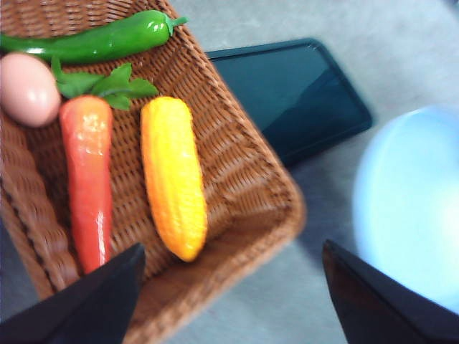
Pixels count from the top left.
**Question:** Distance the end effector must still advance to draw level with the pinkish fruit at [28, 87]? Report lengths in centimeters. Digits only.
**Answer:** 14.7

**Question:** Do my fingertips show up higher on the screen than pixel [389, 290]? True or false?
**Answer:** true

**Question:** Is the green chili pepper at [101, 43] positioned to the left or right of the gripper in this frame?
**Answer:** left

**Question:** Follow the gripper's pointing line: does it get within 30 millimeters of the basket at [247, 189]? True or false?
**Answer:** false

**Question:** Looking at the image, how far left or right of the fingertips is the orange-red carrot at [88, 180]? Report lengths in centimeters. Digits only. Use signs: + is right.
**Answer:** -10.8

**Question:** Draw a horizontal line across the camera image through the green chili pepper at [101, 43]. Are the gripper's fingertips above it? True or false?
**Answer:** false

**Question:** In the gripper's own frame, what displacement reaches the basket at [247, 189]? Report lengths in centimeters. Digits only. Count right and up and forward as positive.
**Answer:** [1.1, -4.9, 17.0]

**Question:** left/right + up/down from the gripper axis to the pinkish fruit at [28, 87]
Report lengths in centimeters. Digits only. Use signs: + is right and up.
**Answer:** [-15.6, 4.5]

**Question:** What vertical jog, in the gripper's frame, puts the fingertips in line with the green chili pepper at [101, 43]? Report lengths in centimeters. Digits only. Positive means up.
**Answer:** 7.7

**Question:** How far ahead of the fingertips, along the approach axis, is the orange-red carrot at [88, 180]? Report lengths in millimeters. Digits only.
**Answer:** 118

